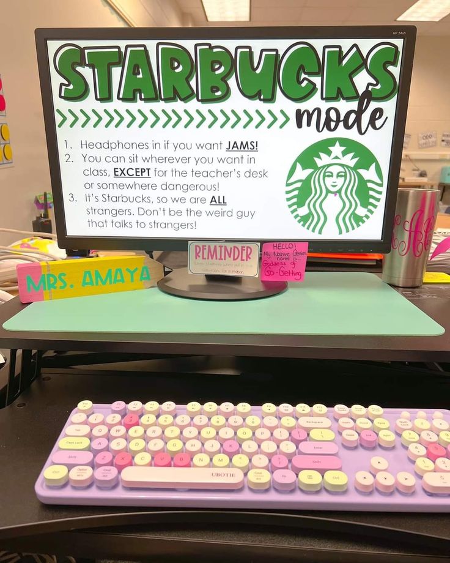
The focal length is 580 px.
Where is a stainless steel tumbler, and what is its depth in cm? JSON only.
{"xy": [411, 237], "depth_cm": 93.3}
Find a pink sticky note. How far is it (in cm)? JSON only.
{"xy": [284, 261], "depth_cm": 92.3}
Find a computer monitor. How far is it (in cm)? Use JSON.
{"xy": [225, 133], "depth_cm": 87.5}
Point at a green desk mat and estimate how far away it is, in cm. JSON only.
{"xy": [244, 317], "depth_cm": 81.2}
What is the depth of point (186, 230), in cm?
91.4
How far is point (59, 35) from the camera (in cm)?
85.3
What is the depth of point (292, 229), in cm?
91.0
